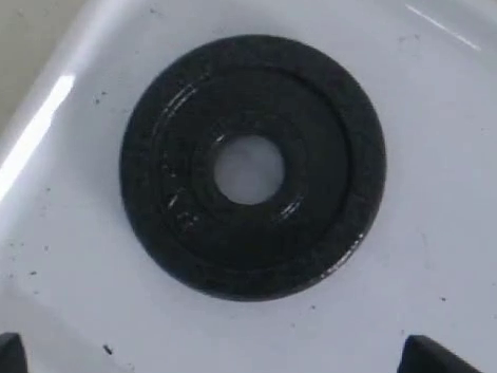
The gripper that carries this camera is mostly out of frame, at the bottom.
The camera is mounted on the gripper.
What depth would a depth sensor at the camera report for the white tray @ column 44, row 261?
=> Around 202 millimetres.
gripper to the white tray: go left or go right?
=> Left.
